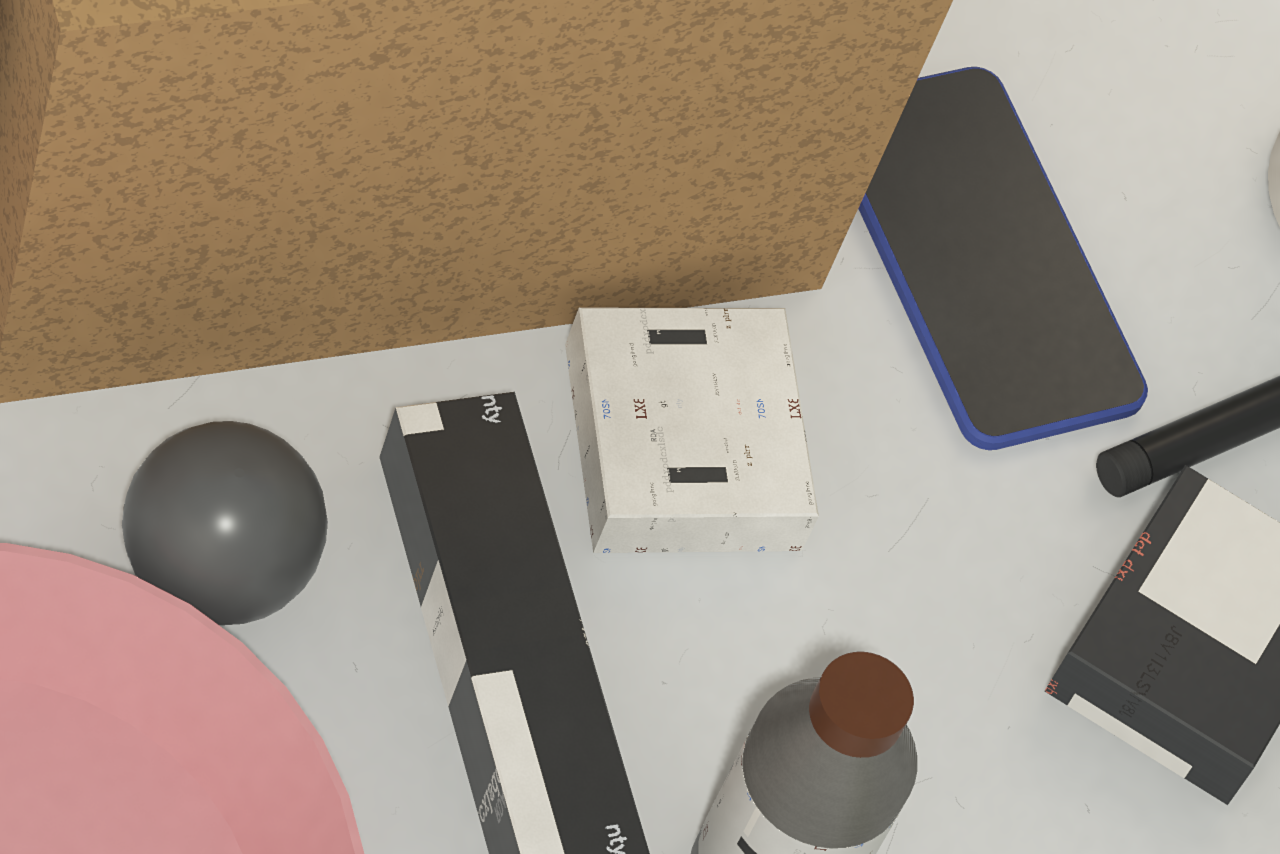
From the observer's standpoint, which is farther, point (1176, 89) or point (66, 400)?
point (1176, 89)

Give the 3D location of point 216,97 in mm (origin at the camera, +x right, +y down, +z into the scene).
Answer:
(-131, -102, 1507)

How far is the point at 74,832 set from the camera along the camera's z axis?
155.9cm

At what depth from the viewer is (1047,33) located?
1.809 m

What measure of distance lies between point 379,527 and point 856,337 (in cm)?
19.3

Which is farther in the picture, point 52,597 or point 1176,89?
point 1176,89

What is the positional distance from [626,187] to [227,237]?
138 mm

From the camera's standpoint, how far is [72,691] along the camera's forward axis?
1.582 metres

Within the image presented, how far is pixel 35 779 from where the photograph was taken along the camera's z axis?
61.64 inches

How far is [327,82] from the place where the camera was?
1517 mm

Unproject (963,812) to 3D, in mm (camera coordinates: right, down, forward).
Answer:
(108, 129, 1635)

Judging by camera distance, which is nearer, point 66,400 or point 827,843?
point 827,843

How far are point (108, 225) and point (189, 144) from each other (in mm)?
47

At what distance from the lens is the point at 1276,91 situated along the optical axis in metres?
1.818

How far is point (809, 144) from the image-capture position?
1.637 m

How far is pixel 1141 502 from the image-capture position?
171.3 cm

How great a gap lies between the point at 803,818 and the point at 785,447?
185 millimetres
